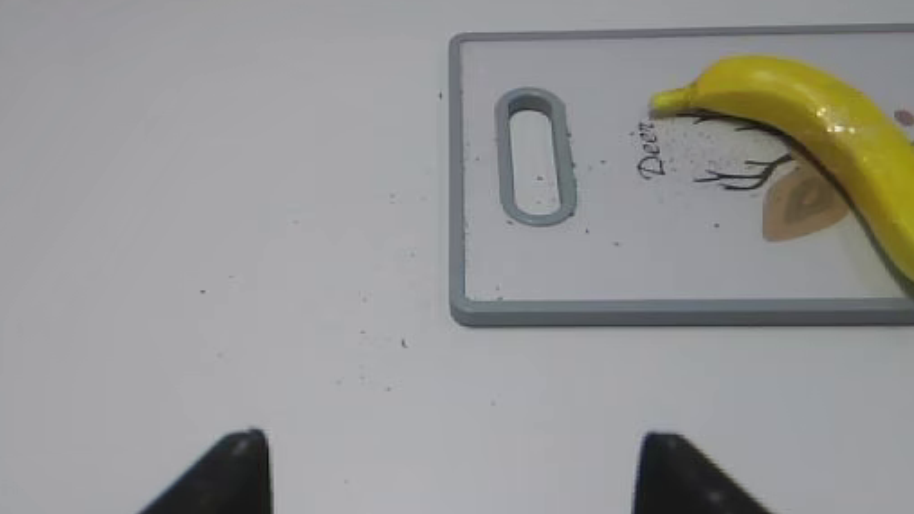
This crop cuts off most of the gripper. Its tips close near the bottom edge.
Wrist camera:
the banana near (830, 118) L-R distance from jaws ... right: 196 mm
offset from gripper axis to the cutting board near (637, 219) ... right: 98 mm, then down: 64 mm
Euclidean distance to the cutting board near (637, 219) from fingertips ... 351 mm
